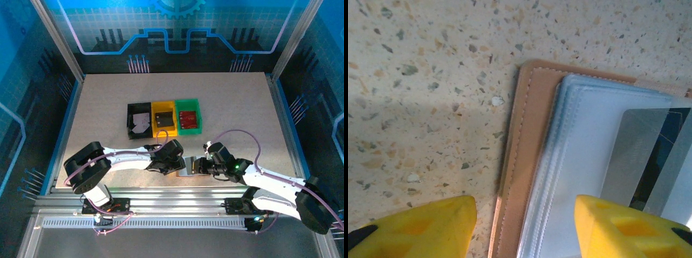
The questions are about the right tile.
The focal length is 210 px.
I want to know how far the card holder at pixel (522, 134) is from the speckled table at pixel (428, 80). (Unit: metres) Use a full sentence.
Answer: The real-world distance between the card holder at pixel (522, 134) and the speckled table at pixel (428, 80) is approximately 0.039 m.
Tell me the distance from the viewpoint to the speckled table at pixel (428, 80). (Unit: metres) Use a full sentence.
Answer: The speckled table at pixel (428, 80) lies at roughly 0.066 m from the camera.
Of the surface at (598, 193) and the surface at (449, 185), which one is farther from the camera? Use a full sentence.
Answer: When the surface at (449, 185) and the surface at (598, 193) are compared by camera distance, the farther is the surface at (598, 193).
